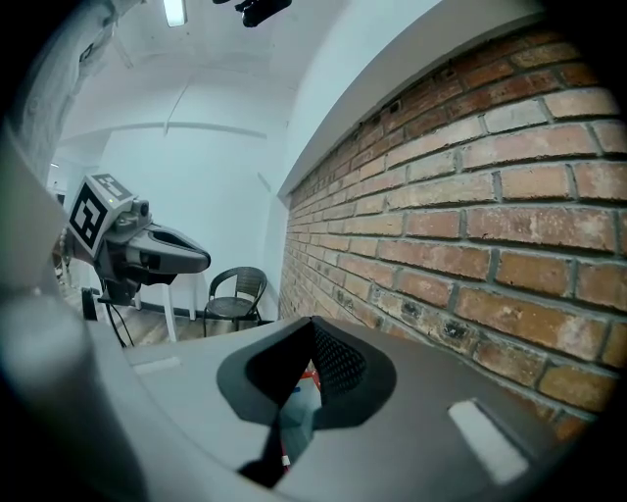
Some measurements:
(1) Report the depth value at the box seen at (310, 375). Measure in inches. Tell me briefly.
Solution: Around 18.6 inches.
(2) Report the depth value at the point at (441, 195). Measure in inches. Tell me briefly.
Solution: Around 8.4 inches.
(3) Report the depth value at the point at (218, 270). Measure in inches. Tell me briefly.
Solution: Around 53.6 inches.
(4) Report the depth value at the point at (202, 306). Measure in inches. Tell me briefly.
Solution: Around 52.4 inches.
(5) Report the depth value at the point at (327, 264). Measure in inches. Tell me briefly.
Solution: Around 23.5 inches.
